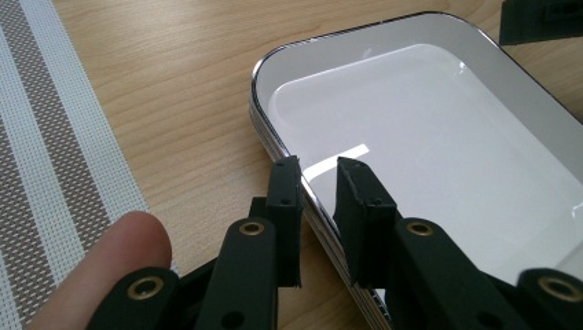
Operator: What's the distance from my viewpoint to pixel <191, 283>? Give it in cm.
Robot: I'd estimate 6.5cm.
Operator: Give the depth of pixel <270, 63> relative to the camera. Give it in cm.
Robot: Roughly 12.6cm.
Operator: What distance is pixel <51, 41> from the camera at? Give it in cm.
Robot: About 15.2cm.
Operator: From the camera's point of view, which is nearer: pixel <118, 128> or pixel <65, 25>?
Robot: Pixel <118, 128> is closer to the camera.
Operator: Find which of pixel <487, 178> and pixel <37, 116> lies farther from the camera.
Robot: My answer is pixel <487, 178>.
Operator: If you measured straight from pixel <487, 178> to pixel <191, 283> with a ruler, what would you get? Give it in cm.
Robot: I get 15.6cm.
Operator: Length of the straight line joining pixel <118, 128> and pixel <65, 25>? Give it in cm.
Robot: Straight line: 7.5cm.
